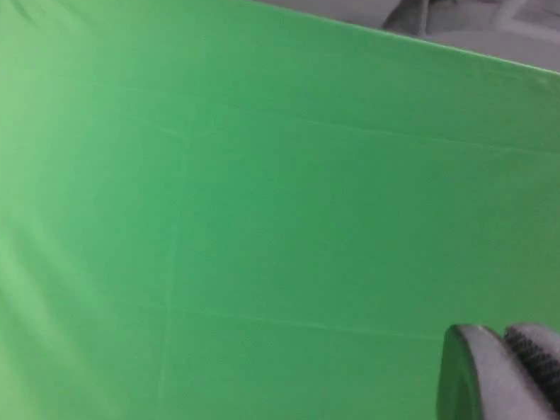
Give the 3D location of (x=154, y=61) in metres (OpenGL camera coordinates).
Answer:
(-0.150, 0.177, -0.760)

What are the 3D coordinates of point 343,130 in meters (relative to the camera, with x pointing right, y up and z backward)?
(0.080, 0.100, -0.807)

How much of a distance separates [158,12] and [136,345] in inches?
15.70

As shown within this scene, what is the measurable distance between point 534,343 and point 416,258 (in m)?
0.695

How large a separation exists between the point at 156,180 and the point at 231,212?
94 millimetres

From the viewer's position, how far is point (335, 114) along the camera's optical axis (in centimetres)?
80.9

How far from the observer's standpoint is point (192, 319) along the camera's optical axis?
698 mm

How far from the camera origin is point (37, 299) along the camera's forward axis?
657 millimetres

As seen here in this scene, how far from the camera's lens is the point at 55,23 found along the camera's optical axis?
73.9 centimetres

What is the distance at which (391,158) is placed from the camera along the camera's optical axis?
2.677 feet

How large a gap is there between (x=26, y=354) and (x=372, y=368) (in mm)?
375

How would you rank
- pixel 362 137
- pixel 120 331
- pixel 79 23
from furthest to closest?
pixel 362 137 → pixel 79 23 → pixel 120 331

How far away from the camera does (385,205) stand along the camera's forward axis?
0.797 metres

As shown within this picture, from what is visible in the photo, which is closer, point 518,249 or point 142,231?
point 142,231

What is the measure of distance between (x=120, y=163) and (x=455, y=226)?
0.420 m

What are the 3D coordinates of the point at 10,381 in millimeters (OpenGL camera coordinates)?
(-271, -172, -634)

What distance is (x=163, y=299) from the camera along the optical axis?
2.279 ft

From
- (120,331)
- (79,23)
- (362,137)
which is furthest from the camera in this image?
(362,137)

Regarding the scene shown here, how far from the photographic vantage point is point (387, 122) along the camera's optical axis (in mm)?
827

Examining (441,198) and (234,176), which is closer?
(234,176)

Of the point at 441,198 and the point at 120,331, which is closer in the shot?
the point at 120,331

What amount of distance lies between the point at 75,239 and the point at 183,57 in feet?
0.840

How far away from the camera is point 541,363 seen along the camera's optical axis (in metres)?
0.102
